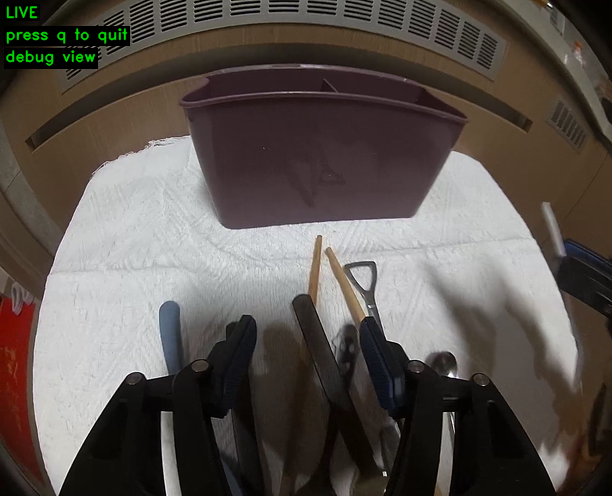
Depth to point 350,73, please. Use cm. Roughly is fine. 14 cm
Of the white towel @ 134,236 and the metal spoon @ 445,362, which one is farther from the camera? the white towel
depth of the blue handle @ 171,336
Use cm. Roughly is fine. 12 cm
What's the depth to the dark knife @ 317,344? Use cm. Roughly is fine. 13 cm
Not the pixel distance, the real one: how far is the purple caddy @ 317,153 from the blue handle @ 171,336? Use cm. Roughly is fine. 15 cm
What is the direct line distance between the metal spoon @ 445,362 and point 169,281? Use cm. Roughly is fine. 20 cm
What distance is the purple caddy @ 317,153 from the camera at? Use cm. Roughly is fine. 13 cm
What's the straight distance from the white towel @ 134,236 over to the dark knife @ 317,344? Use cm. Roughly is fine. 17 cm
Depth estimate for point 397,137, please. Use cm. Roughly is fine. 12 cm
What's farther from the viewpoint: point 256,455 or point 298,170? point 298,170
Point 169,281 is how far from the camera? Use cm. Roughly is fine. 15 cm
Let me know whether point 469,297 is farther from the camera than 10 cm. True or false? true
